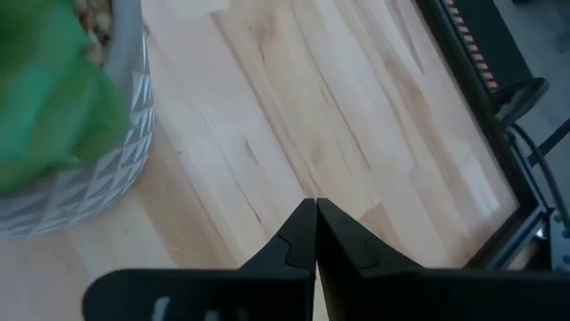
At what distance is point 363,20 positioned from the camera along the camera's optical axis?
0.310 m

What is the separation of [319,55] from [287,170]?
11.9cm

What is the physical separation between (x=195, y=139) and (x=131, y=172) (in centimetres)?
6.3

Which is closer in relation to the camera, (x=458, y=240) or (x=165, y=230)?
(x=165, y=230)

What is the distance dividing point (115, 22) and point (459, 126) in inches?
13.67

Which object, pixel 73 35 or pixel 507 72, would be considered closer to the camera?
pixel 73 35

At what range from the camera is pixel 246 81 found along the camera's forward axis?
245mm

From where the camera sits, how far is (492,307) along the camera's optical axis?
1.41 inches

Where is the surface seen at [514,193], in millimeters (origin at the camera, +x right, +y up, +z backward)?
(268, -35, -344)

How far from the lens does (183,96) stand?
0.222 metres

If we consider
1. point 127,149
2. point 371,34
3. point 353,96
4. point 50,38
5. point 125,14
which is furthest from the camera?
point 371,34

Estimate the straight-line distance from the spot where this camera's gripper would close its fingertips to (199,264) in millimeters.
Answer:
130

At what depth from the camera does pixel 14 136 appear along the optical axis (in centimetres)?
5.5

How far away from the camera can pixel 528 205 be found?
1.101 feet

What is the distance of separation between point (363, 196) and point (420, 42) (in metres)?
0.203

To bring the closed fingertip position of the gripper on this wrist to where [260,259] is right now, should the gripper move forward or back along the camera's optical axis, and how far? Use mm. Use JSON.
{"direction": "back", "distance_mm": 46}

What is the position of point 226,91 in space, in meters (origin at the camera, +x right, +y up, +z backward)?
(-0.051, 0.058, -0.237)

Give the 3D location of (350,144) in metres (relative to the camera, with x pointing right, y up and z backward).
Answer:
(0.057, 0.018, -0.273)

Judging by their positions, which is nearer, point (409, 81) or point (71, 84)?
point (71, 84)

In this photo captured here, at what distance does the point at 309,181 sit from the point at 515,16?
2.394m

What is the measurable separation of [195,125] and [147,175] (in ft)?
0.164

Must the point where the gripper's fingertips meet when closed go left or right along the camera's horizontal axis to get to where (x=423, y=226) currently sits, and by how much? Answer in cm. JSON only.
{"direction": "right", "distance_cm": 12.1}

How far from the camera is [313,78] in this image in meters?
0.272

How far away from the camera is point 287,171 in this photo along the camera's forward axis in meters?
0.243

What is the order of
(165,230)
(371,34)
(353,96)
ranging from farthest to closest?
(371,34), (353,96), (165,230)

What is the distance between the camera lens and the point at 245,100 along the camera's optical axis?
0.793 ft

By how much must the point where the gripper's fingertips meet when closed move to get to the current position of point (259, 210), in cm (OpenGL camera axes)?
(-3.3, -1.9, -11.8)
